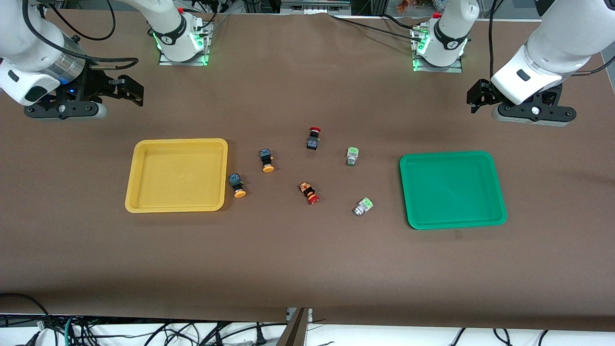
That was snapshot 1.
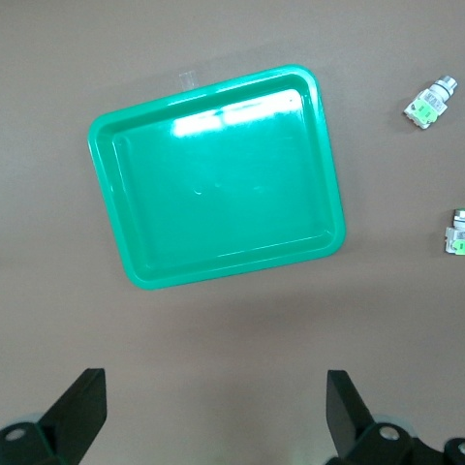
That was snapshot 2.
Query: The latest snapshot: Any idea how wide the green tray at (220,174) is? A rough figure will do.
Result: 33 centimeters
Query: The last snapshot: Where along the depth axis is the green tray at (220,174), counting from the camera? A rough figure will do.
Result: 56 centimeters
